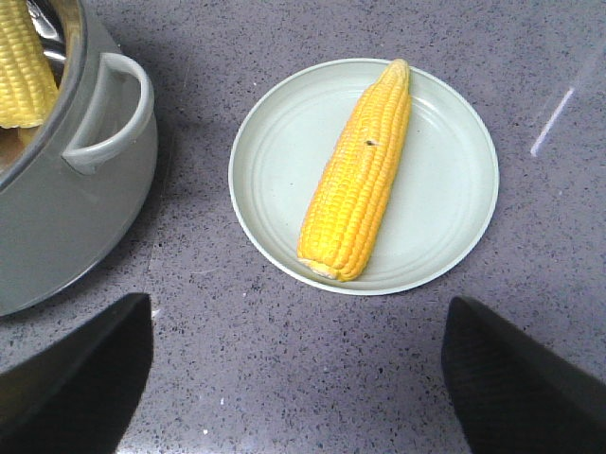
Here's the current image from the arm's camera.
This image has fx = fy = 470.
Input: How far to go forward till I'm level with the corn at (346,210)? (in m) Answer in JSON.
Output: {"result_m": 0.190}
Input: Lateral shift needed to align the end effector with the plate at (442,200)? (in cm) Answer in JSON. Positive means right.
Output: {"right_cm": 10.6}
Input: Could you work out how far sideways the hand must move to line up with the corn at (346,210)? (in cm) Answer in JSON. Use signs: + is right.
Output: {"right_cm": 3.0}
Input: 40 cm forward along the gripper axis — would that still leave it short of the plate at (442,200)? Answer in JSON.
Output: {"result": false}
